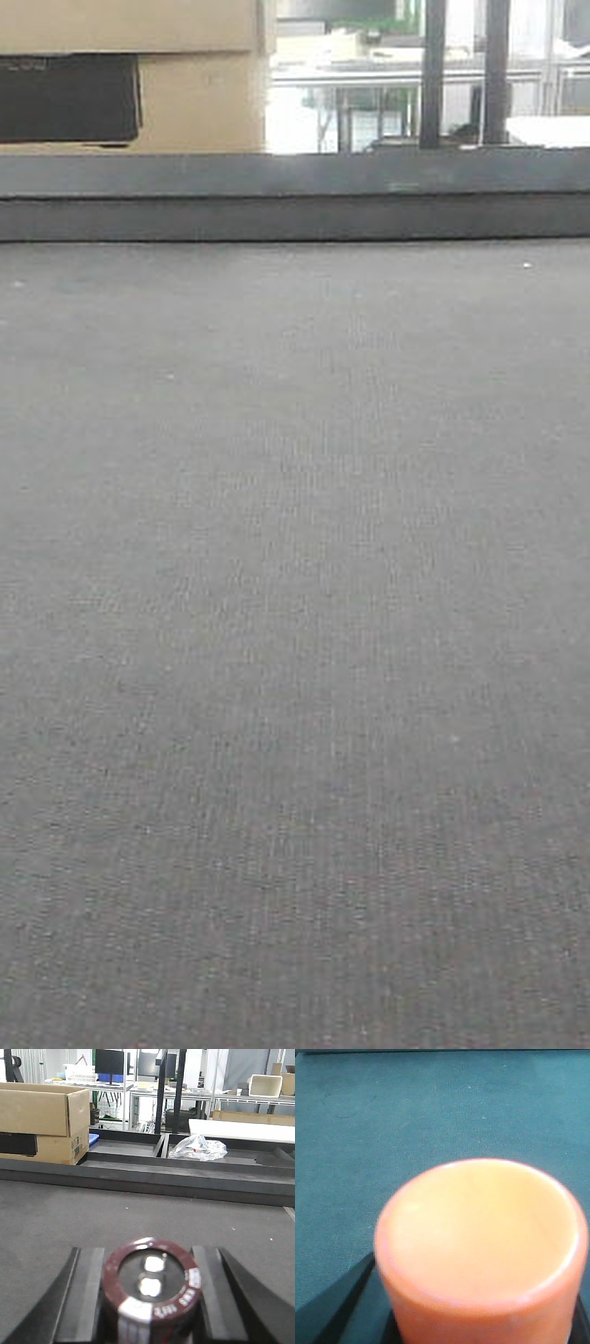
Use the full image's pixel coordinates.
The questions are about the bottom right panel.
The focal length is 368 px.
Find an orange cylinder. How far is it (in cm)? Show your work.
Position in the image: (481, 1231)
Opposite edges: (376, 1261), (586, 1261)
Apparent size = 586 - 376 = 210 px
Actual size ≈ 4.5 cm
Depth = focal length * actual size / apparent size = 368 * 4.5 / 210 = 7.9 cm
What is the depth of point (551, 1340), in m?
0.081
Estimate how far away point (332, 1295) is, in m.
0.089
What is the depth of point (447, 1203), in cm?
9.2
